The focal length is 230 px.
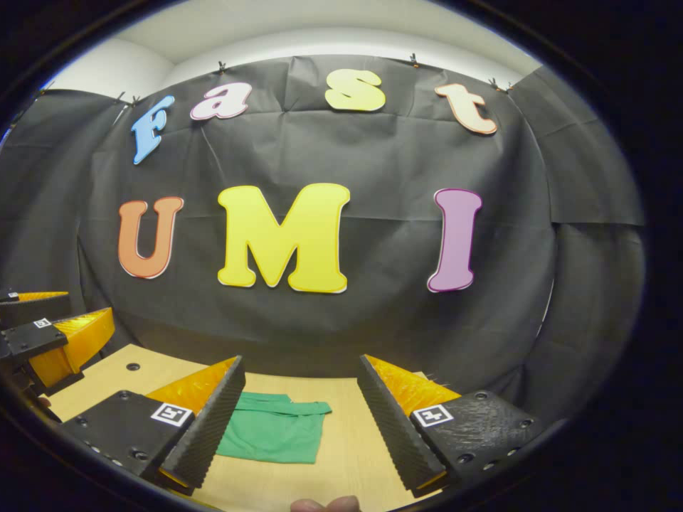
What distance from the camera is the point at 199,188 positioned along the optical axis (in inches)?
16.15

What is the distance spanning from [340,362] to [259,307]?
25.4cm

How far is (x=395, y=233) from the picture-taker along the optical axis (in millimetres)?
461

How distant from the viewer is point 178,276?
434 millimetres

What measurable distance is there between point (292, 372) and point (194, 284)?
35.3cm

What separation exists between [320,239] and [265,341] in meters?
0.304

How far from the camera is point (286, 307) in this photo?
46.7cm

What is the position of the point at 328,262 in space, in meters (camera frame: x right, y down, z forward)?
(-0.026, 0.015, 0.455)

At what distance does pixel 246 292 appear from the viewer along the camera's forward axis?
1.496 feet

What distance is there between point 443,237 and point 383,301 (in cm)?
20.6

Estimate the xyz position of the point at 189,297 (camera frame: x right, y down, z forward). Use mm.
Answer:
(-357, 113, 445)

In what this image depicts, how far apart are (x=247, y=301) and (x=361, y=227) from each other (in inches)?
11.92

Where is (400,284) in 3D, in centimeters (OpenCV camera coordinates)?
(13.0, 6.9, 47.8)

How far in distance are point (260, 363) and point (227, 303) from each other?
20.1cm

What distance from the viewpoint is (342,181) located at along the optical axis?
435 mm

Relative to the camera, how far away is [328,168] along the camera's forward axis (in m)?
0.429

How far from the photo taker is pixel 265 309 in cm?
46.5

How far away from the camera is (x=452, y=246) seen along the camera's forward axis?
0.471 m
